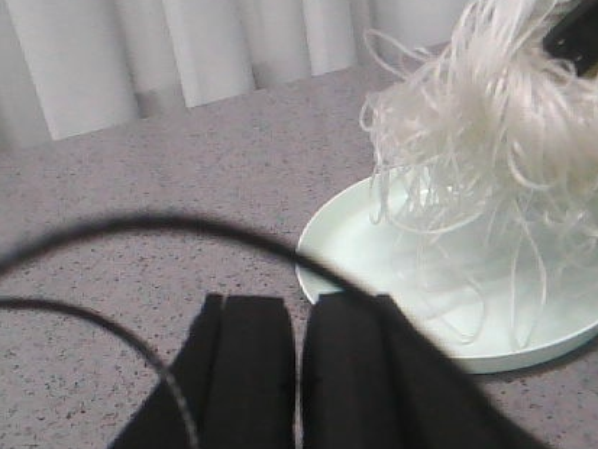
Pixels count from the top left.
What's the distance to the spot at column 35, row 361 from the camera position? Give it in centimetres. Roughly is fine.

41 cm

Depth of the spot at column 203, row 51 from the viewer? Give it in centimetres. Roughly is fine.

68 cm

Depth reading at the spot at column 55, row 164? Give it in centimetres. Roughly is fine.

64 cm

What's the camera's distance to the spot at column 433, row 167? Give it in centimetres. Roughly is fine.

35 cm

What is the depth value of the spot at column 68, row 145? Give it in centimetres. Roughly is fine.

67 cm

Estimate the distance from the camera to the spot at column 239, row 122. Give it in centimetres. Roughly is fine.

65 cm

